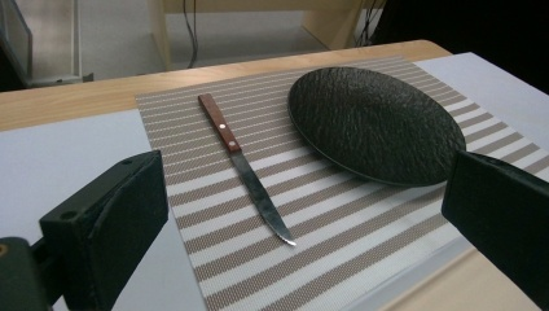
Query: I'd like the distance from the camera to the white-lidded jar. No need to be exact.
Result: I don't see the white-lidded jar anywhere in the frame.
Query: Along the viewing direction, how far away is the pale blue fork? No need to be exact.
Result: This photo doesn't show any pale blue fork.
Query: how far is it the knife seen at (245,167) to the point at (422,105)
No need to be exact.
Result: 253 millimetres
